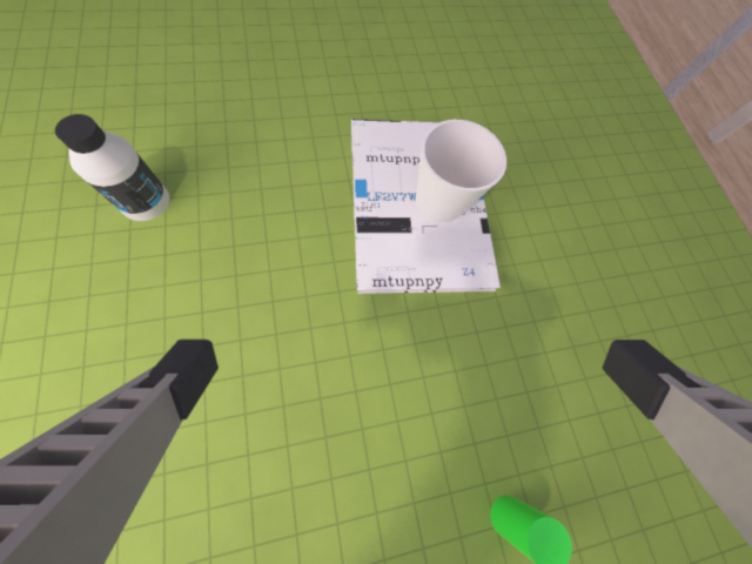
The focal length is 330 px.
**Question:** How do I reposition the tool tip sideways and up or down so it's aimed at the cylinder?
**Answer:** right by 10.8 centimetres, then down by 22.3 centimetres

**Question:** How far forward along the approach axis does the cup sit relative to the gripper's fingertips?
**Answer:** 33.6 centimetres

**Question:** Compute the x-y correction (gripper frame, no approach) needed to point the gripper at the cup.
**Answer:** right by 8.7 centimetres, then up by 0.8 centimetres

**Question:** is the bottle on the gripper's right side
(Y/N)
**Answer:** N

